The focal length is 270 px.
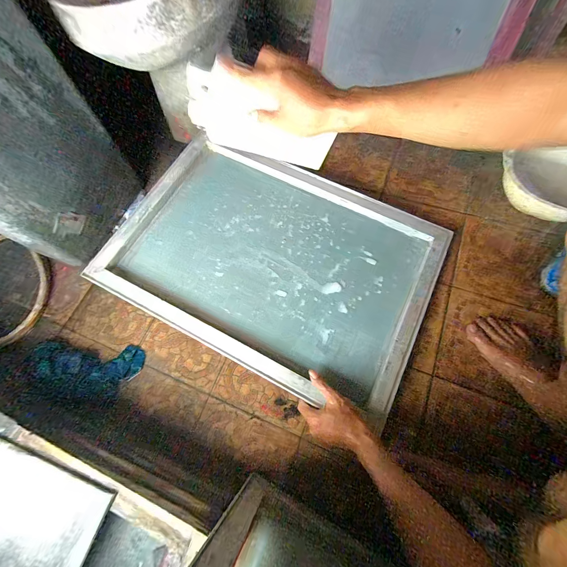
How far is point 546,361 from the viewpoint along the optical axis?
48.5cm

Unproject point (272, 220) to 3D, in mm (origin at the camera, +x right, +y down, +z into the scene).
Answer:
(-26, -149, 647)

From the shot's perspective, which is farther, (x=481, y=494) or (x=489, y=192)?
(x=489, y=192)

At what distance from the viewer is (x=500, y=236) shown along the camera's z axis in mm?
618

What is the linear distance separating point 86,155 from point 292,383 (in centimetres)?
65.2

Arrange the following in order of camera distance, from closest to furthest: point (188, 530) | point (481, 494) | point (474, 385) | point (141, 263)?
1. point (188, 530)
2. point (481, 494)
3. point (474, 385)
4. point (141, 263)

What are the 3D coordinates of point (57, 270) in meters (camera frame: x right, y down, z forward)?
(-0.587, -0.035, 0.709)

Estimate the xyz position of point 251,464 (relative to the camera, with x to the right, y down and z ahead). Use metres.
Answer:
(-0.056, 0.317, 0.479)

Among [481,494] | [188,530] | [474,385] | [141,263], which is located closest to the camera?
[188,530]

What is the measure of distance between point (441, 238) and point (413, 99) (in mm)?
369

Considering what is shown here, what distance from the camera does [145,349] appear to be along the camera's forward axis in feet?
1.996

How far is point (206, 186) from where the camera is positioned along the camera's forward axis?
2.245 feet

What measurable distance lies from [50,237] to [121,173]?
220 mm

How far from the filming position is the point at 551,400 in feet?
1.491

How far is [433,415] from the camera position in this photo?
19.15 inches

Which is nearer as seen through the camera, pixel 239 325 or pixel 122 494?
pixel 122 494

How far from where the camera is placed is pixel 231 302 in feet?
1.894

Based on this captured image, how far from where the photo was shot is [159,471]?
45.8 centimetres

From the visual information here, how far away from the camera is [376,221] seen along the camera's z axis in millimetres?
643

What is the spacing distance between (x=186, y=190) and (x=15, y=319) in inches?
20.96

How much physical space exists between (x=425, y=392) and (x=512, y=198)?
1.559ft

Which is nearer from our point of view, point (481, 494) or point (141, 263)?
point (481, 494)

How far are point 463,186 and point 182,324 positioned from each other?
716 mm
